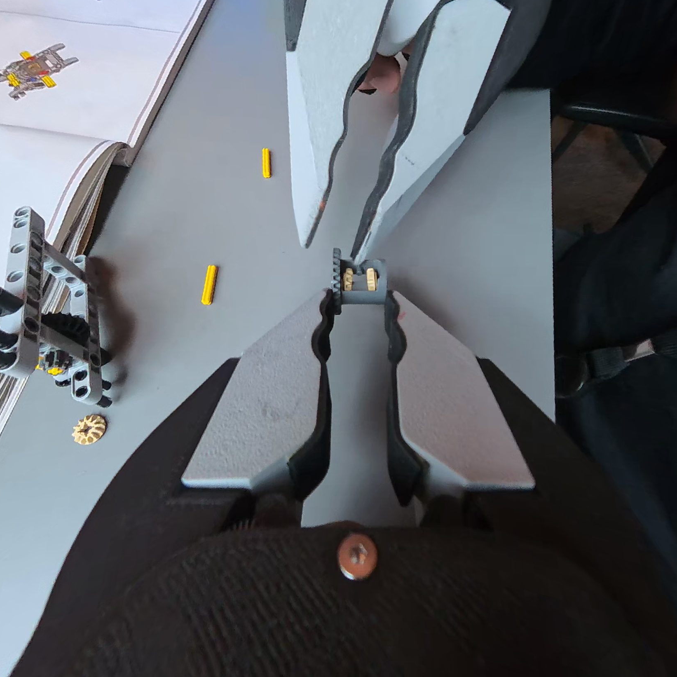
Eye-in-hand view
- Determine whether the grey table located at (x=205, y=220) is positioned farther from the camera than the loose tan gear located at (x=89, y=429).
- yes
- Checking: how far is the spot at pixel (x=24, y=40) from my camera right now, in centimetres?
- It's roughly 25.7 cm from the lens.
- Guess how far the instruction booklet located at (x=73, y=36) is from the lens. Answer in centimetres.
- Depth: 26.1 cm.
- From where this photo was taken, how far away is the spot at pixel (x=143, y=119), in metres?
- The camera is 0.228 m from the spot at pixel (x=143, y=119).
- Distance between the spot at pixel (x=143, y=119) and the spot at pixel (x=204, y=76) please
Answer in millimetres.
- Estimated: 65 mm.
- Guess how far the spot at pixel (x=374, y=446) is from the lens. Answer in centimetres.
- I'd say 15.8 cm.
